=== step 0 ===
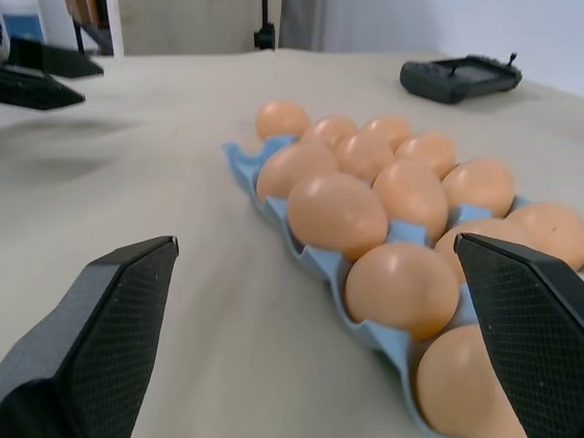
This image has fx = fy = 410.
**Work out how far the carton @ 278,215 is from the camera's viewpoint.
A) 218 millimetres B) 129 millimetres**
A

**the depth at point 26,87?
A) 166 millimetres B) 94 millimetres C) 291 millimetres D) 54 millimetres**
C

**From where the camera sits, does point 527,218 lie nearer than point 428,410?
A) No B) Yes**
A

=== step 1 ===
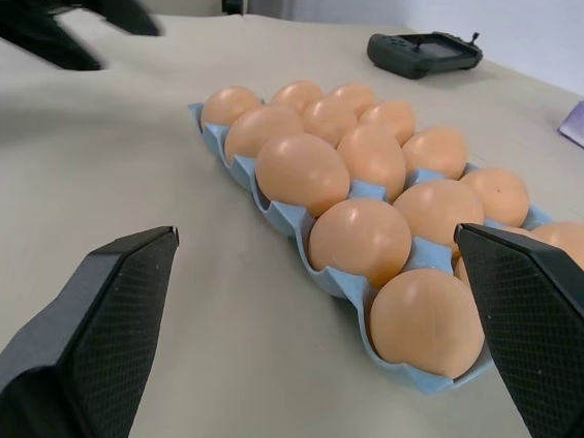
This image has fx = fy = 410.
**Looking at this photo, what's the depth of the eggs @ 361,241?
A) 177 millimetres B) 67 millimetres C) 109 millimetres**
A

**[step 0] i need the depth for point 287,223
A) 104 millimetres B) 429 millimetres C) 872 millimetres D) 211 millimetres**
D

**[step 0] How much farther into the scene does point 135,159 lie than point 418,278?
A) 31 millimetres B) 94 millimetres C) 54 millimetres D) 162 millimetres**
D

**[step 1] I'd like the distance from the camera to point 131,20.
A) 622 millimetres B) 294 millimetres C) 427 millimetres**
B

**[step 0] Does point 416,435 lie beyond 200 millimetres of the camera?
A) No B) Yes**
A

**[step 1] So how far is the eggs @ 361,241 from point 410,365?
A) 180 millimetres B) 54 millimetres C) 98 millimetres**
B

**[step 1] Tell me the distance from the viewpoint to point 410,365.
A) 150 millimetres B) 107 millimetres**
A

